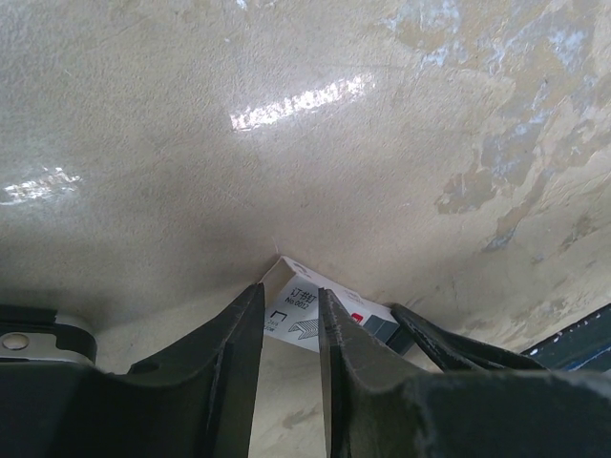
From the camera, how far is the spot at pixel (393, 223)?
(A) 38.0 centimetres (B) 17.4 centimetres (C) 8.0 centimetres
(B)
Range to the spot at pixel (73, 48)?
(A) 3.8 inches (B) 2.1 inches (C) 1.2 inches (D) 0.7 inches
(A)
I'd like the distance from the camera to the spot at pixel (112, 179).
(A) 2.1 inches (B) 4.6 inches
(B)
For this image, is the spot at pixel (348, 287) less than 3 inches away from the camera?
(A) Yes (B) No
(B)
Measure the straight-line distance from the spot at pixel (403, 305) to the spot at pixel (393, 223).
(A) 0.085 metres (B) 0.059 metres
(B)
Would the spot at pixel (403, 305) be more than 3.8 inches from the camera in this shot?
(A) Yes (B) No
(A)
